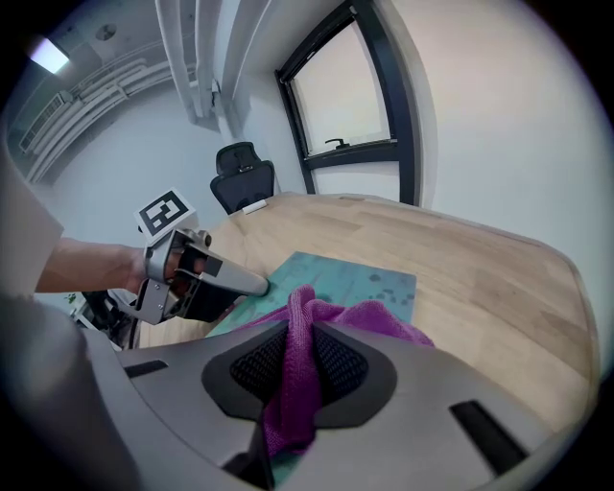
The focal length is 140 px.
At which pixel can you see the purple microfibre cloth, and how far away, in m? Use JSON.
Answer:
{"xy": [369, 322], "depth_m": 0.105}

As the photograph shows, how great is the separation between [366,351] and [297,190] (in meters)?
1.313

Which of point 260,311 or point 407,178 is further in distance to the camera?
point 407,178

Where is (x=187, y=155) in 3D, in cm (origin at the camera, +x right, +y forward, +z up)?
(-147.0, 131.8, 116.4)

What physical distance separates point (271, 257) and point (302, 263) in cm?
12.2

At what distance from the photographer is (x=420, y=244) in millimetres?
209

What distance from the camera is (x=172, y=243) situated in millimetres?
125

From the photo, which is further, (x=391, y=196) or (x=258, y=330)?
(x=391, y=196)

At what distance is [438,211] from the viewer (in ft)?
1.767

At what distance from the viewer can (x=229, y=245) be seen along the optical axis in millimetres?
431

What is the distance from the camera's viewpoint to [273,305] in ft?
0.506

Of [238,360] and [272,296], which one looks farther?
[272,296]

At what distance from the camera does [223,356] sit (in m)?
0.050

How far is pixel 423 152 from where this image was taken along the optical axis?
47.2 centimetres

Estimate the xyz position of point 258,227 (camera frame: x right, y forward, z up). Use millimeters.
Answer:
(-165, 486, 76)

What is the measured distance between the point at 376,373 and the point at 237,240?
480 millimetres

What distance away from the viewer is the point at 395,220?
296 millimetres

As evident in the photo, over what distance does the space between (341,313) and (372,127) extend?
0.906m
